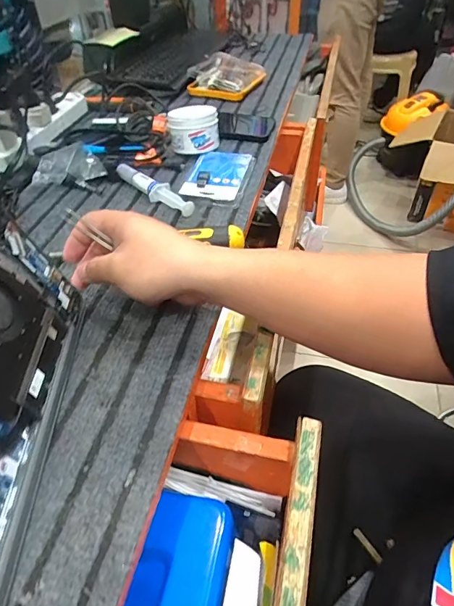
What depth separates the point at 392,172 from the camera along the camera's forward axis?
7.050 ft

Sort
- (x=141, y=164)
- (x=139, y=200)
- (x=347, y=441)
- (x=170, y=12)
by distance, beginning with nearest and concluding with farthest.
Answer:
(x=347, y=441) < (x=139, y=200) < (x=141, y=164) < (x=170, y=12)

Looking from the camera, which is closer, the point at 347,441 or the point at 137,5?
the point at 347,441

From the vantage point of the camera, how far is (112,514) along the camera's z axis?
0.285 metres

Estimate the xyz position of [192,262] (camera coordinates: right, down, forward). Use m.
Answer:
(-0.028, -0.033, 0.334)

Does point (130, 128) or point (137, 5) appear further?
point (137, 5)

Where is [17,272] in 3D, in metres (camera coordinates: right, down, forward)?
(-0.172, -0.025, 0.336)

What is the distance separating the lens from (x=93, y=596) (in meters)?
0.252

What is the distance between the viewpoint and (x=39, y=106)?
67.2 centimetres

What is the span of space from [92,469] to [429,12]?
2799 mm

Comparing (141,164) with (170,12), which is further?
(170,12)

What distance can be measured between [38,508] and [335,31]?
183.9cm

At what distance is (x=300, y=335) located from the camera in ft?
1.176

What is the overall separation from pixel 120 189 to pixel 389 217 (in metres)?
1.763

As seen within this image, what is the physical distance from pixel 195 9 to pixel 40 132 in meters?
0.712

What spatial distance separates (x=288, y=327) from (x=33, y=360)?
20.8 cm

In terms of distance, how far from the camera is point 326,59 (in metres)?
1.112

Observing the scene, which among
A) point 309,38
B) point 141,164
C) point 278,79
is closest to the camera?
point 141,164

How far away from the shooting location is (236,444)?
342mm

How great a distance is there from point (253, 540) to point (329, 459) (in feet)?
0.556

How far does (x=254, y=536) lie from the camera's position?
35.5cm

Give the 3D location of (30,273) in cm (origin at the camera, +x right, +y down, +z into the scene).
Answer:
(-17.0, -2.5, 35.4)

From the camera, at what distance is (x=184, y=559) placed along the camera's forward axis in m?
0.314
